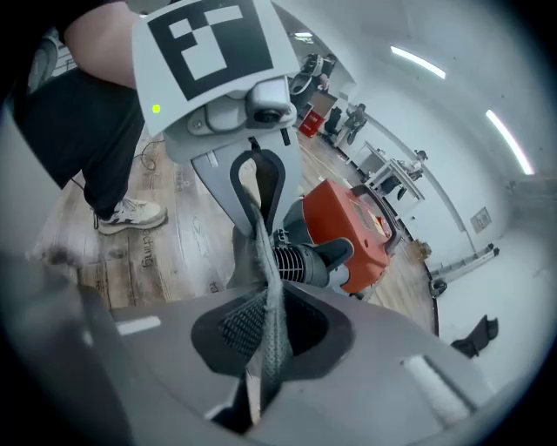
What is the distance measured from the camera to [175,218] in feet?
1.466

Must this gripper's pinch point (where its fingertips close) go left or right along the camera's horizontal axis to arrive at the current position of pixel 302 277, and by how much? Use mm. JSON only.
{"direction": "right", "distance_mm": 31}

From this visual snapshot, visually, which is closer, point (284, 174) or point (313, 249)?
point (284, 174)

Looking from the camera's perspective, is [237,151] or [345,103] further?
[345,103]

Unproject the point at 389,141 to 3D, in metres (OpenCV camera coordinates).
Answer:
(2.985, -2.031, 2.665)

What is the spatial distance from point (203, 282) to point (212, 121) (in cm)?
46.7

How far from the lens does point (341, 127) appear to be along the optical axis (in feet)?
11.126

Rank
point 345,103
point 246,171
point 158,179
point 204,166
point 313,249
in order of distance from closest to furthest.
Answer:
point 204,166 < point 313,249 < point 158,179 < point 246,171 < point 345,103

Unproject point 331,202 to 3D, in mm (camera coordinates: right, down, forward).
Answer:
(78, -21, 190)

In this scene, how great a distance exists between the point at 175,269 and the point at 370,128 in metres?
4.763

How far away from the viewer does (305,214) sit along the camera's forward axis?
219 millimetres

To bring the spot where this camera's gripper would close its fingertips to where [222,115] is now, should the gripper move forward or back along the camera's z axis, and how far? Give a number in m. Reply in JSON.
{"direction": "back", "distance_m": 0.024}

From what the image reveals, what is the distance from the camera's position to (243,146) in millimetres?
96

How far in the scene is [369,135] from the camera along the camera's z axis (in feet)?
9.892

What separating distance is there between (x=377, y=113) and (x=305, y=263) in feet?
15.415

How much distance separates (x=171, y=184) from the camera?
0.508m

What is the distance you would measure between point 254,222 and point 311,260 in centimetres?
7.4

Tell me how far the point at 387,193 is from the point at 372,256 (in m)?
3.988

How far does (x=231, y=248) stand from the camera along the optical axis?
503mm

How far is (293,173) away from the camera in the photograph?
0.400 ft

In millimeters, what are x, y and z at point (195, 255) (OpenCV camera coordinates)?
(-302, 141, 418)

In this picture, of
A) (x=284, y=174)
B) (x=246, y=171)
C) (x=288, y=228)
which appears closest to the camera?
(x=284, y=174)

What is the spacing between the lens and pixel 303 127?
2.508m

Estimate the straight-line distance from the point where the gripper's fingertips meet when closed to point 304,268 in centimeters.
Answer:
4.1

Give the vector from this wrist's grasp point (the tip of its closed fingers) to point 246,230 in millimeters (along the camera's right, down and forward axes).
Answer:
(-26, -39, 24)

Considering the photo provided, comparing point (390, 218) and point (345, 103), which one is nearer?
point (390, 218)

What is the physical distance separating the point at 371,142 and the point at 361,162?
0.656m
